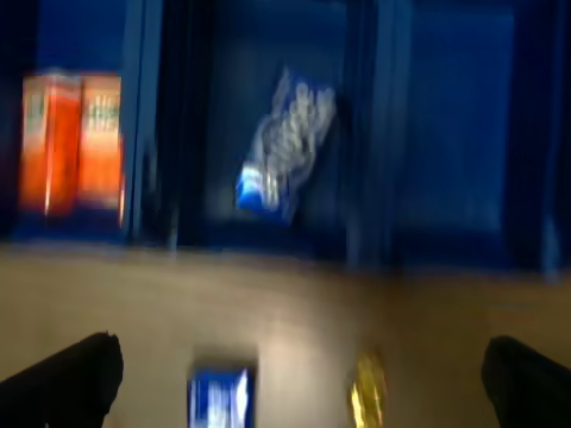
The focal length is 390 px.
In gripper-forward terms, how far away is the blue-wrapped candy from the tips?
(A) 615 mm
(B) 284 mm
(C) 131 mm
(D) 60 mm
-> C
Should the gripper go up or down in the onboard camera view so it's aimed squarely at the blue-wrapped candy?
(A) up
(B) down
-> A
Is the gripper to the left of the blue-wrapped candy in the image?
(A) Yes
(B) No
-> B
